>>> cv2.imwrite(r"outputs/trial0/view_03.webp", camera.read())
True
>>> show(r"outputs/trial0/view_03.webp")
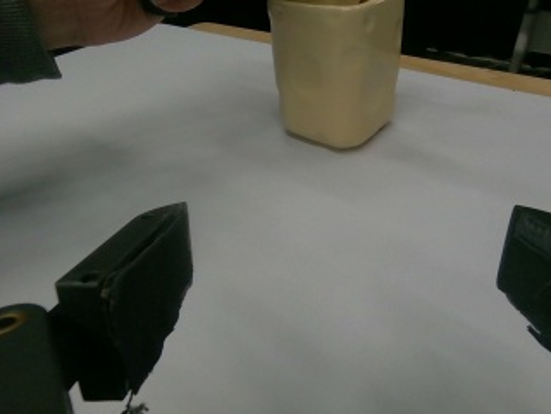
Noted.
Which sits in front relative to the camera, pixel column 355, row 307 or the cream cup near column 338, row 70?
Looks like pixel column 355, row 307.

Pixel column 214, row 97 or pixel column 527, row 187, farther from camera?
I think pixel column 214, row 97.

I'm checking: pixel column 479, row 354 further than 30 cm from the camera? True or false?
false

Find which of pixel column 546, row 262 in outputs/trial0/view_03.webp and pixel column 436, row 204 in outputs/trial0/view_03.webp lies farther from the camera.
It's pixel column 436, row 204 in outputs/trial0/view_03.webp.

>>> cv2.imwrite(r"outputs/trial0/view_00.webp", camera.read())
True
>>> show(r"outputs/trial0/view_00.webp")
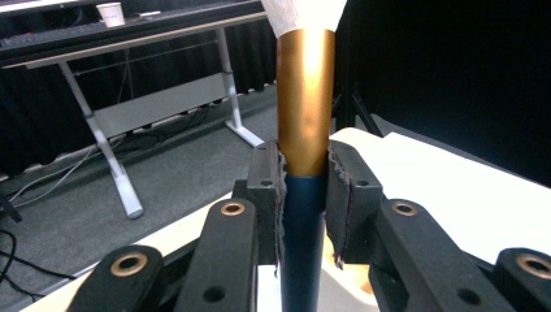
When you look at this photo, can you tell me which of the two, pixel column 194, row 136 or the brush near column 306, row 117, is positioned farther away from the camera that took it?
Pixel column 194, row 136.

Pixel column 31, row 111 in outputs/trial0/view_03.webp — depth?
Maybe 44.0 cm.

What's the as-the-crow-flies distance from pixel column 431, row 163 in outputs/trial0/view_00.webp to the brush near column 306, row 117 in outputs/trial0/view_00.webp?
I get 41.7 cm.

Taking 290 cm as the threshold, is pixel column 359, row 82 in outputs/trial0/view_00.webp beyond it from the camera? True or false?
false

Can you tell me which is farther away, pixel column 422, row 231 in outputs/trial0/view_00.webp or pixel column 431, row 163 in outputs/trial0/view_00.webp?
That's pixel column 431, row 163 in outputs/trial0/view_00.webp.

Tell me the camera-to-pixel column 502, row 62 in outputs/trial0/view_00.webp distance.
Maybe 97.6 cm.

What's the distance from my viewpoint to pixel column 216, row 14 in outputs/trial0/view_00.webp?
It's roughly 99.5 cm from the lens.

